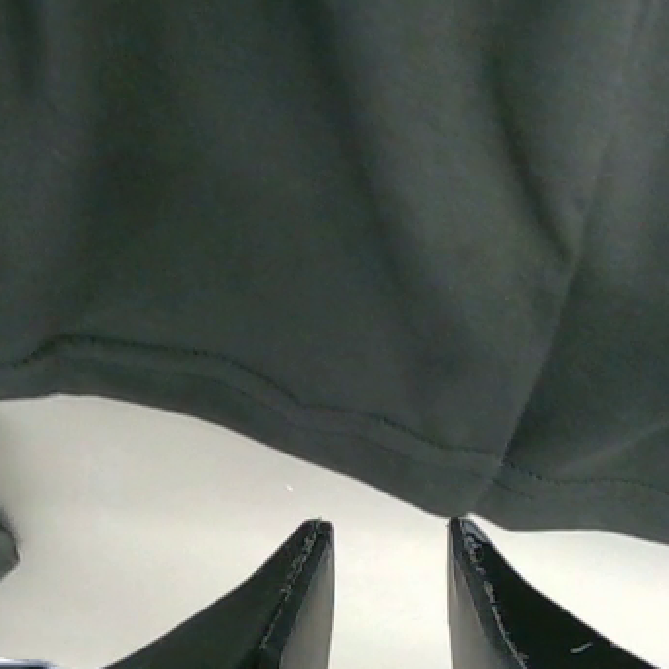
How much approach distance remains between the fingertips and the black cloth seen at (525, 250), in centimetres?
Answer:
3.5
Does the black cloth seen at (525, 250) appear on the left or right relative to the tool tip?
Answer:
right
